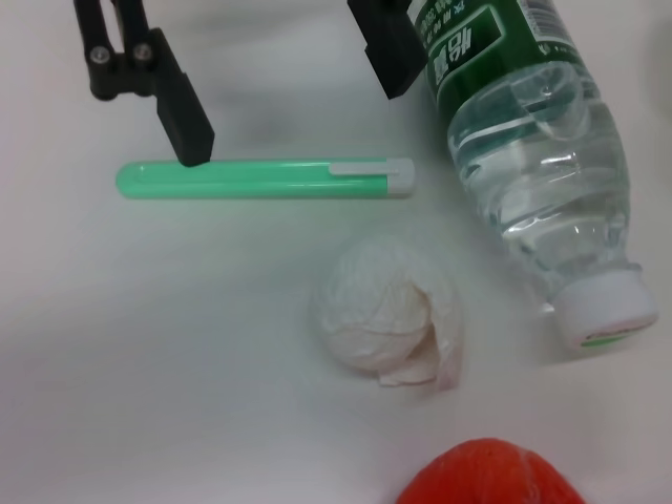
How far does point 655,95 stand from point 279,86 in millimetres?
178

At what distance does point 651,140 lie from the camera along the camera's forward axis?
0.293 m

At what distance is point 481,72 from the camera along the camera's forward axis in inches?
9.51

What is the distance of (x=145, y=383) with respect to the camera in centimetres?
24.2

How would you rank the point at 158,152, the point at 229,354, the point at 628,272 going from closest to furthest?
the point at 628,272 < the point at 229,354 < the point at 158,152

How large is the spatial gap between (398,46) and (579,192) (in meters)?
0.089

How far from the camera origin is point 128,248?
0.876 feet

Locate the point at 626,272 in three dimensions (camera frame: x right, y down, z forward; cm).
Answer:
(9.5, 0.6, 21.5)

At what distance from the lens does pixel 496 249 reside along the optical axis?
26.8 cm

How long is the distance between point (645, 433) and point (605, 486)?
2.6 cm

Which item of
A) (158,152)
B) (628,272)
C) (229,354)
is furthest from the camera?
(158,152)

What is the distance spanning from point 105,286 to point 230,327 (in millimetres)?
55

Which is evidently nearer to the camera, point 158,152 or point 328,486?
point 328,486

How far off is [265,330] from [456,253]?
8.5cm

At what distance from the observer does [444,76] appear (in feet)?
0.838

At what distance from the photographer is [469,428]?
0.771ft

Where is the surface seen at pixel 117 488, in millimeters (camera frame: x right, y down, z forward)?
(-79, 83, 226)

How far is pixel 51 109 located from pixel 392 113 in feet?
0.518

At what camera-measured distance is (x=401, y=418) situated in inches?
9.32

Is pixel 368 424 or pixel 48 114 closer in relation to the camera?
pixel 368 424

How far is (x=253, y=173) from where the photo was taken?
0.273 m

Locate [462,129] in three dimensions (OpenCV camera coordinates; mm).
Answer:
(46, -48, 246)
